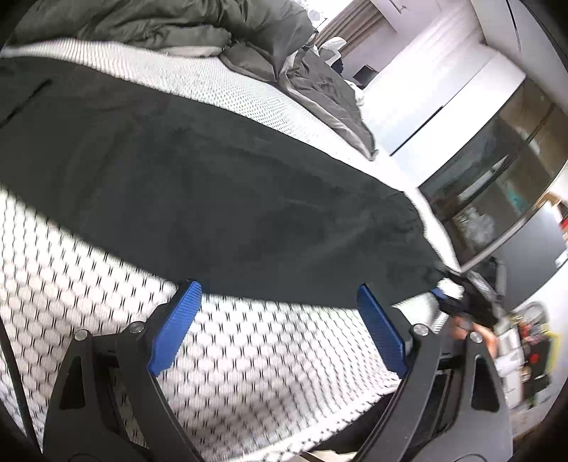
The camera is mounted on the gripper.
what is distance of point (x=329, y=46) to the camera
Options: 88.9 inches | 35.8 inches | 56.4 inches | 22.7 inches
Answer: 88.9 inches
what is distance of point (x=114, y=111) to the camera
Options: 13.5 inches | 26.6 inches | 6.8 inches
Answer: 6.8 inches
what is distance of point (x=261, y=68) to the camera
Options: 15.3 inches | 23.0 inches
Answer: 23.0 inches
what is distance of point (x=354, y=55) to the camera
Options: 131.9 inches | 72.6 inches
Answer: 131.9 inches
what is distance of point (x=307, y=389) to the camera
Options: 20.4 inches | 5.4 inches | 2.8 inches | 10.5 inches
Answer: 5.4 inches
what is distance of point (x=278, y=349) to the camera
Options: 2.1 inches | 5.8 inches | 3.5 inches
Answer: 5.8 inches
